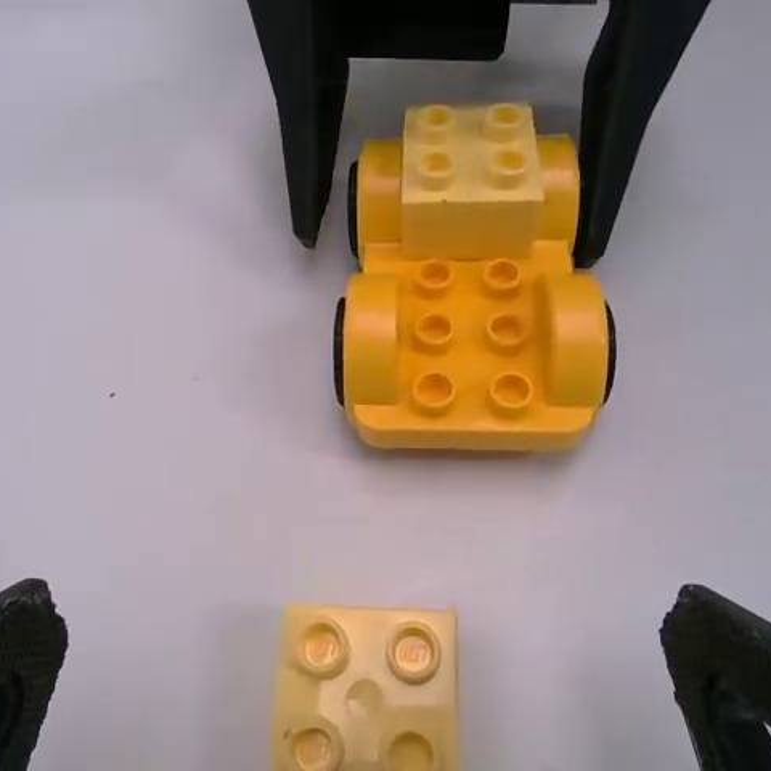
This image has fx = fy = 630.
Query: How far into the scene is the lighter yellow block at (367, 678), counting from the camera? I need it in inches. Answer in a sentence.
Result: In camera coordinates, the lighter yellow block at (367, 678) has a depth of 4.2 inches.
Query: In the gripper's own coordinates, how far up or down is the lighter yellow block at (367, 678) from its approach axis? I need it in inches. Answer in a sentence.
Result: In the wrist view, the vertical jog that puts the tool tip in line with the lighter yellow block at (367, 678) is 0.7 inches down.
